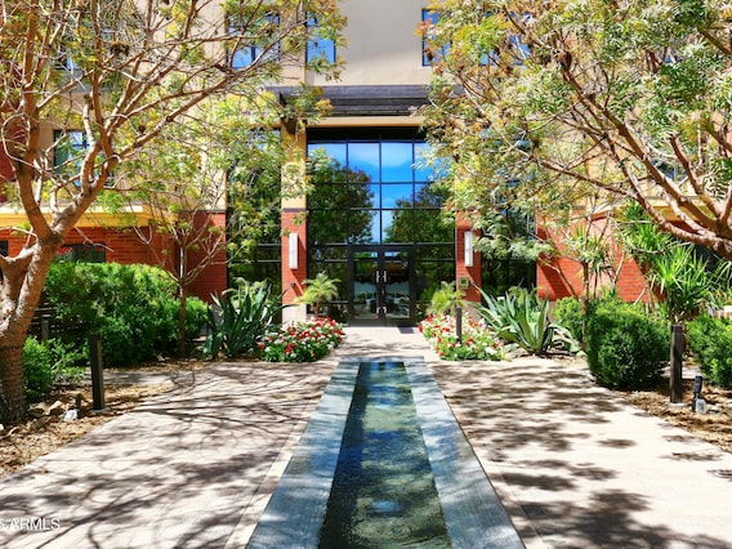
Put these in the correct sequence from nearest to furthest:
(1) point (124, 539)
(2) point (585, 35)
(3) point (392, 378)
(1) point (124, 539)
(2) point (585, 35)
(3) point (392, 378)

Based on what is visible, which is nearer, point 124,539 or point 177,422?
point 124,539

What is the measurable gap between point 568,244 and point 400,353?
428 centimetres

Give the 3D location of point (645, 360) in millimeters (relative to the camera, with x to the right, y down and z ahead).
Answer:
(3987, 1225, 7836)

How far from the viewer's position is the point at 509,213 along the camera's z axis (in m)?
19.4

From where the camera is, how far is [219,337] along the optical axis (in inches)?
450

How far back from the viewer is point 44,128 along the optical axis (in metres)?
19.6

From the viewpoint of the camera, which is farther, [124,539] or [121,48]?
[121,48]

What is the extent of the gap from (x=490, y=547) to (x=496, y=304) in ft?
31.3

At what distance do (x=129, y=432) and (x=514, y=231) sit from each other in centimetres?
1532

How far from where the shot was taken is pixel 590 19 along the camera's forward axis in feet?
18.2

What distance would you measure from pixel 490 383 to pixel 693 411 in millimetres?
2908

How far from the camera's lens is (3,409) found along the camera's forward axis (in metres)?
6.39

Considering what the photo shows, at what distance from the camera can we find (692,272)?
1054cm

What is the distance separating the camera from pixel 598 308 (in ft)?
31.4

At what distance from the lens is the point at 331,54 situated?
18915mm

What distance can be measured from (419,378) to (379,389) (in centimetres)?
74

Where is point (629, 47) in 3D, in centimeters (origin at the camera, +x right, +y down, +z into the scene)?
(257, -221, 534)

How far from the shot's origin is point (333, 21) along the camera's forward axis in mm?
8142

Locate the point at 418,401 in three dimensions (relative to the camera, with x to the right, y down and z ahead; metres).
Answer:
(0.69, 1.68, 7.33)

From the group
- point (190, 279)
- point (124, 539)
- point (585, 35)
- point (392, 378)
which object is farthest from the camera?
point (190, 279)

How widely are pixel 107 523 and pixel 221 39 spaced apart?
16.5 feet

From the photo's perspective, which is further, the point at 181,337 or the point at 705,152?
the point at 181,337
